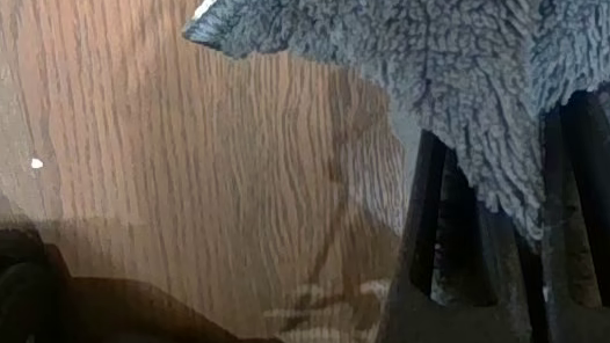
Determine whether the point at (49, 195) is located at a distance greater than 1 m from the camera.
No.
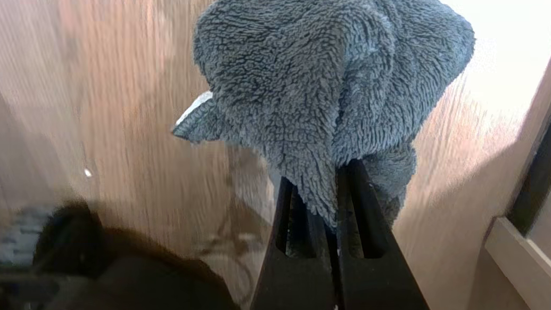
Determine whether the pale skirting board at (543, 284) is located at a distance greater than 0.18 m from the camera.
Yes.
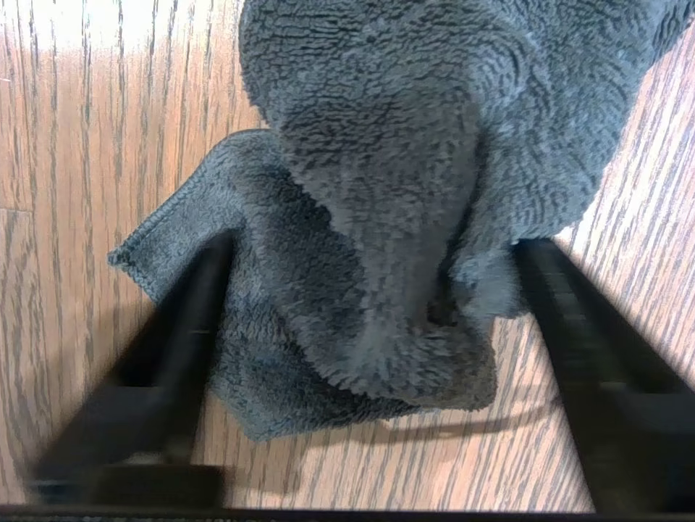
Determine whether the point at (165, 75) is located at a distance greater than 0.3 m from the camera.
No.
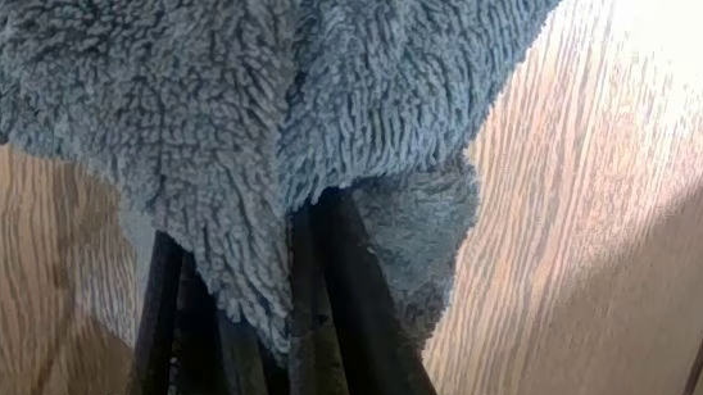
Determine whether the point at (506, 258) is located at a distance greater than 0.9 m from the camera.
No.
